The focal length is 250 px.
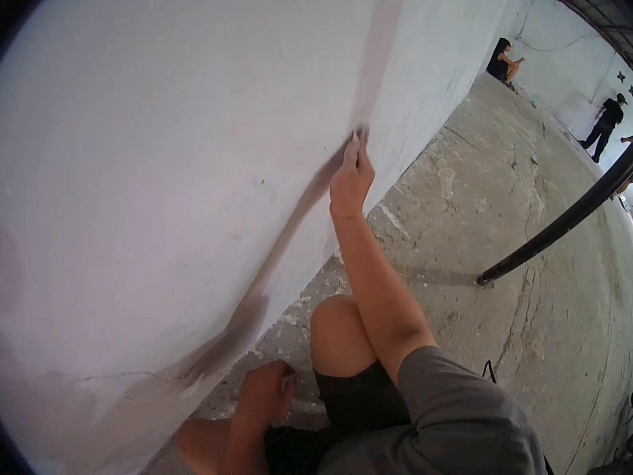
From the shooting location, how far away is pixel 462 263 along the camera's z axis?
93.1cm

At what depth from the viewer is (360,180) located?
366mm

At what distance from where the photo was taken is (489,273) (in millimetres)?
809

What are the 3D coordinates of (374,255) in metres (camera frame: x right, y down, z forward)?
(0.086, 0.027, 0.360)

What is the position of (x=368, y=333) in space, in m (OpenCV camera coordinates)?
(0.082, 0.155, 0.366)

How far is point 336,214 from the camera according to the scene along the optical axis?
1.253ft

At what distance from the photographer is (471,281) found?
2.911 ft

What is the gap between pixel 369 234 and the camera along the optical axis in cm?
36.6

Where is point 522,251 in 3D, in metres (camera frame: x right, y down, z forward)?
(0.738, 0.048, 0.646)

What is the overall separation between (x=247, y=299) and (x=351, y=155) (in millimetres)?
318

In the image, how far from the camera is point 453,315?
2.662 feet

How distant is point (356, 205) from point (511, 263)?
0.705m

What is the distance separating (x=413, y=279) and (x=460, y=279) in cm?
23.3

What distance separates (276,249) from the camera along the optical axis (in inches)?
16.62

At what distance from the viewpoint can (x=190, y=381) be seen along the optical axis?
0.411m
